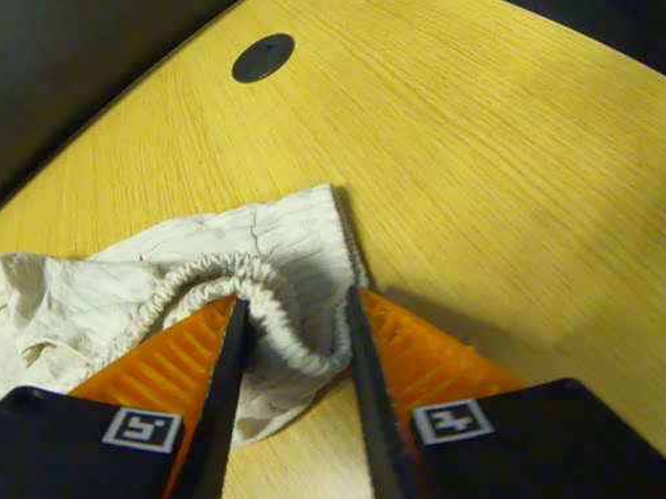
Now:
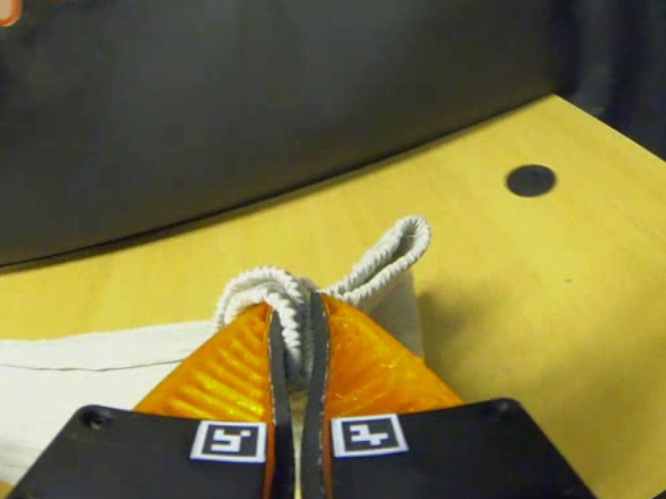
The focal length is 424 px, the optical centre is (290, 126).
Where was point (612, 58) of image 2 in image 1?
out of view
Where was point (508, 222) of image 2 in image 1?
[217, 125]
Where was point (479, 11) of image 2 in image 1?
out of view
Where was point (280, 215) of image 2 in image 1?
[38, 176]
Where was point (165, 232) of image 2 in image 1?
out of view
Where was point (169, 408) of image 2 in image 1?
on the gripper
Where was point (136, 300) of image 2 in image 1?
out of view
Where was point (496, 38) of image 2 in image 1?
out of view
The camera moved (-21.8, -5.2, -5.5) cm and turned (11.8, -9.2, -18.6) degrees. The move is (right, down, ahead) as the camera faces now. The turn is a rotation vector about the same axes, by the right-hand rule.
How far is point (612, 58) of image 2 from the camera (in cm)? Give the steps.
In image 1: out of view, so can't triangulate
Depth ≈ 49.7 cm
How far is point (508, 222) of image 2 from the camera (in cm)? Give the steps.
In image 1: (217, 125)
Lens distortion: too large to triangulate
Depth ≈ 35.5 cm
